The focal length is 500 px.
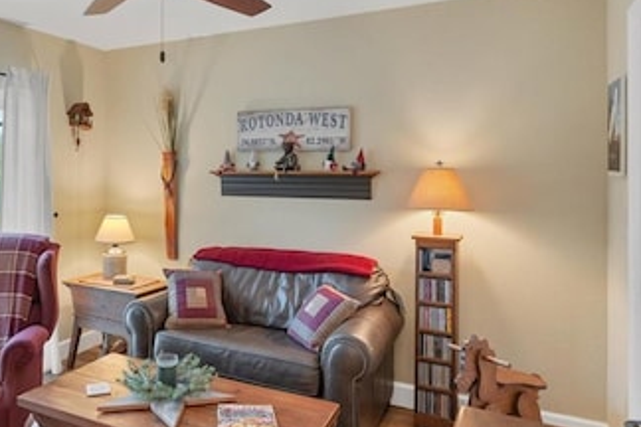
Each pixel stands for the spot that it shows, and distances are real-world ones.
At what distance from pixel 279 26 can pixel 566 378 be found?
275 cm

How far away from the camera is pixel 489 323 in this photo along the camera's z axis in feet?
10.6

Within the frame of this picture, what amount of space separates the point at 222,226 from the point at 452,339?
171cm

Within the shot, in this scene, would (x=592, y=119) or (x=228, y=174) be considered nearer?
(x=592, y=119)

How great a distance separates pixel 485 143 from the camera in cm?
318

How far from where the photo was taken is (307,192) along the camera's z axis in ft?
11.4

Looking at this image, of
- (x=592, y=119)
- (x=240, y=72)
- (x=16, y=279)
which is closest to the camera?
(x=16, y=279)

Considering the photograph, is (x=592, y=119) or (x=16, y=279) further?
(x=592, y=119)

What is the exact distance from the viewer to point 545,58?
3.06m

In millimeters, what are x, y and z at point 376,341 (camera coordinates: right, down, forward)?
(249, 639, 2706)

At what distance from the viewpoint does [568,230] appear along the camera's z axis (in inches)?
122

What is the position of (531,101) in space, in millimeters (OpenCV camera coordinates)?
(1133, -641, 3097)

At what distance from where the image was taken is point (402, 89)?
3.30 metres

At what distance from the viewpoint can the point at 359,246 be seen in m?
3.44

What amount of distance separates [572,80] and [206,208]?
2436 mm

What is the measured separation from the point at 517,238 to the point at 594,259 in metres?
0.37

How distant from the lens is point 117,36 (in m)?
3.56

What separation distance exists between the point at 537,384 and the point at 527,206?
124 cm

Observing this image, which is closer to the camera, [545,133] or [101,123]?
[545,133]

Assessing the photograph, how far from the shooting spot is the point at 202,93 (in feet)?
12.2

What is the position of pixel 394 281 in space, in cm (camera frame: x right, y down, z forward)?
(42, 42, 339)

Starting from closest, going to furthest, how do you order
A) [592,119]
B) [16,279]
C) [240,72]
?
[16,279], [592,119], [240,72]

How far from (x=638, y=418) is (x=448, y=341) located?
0.83 m
